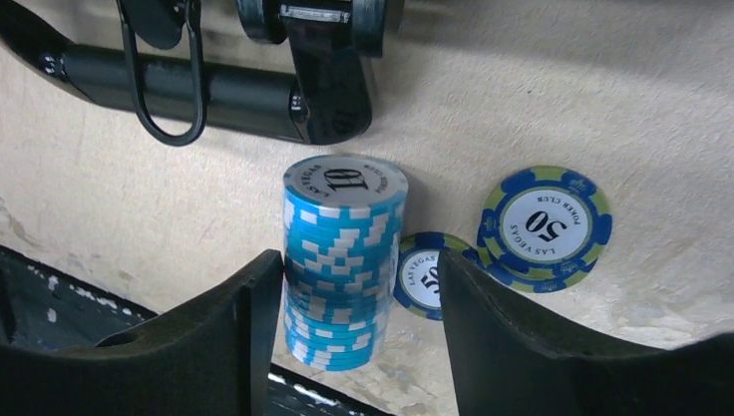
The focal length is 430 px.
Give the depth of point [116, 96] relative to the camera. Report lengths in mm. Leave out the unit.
152
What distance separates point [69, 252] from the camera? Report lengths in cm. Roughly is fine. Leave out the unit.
24
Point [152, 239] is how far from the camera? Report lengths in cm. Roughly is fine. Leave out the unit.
21
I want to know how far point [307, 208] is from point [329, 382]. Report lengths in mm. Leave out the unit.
128
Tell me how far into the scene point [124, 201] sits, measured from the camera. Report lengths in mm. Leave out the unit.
206
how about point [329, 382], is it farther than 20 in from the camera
no
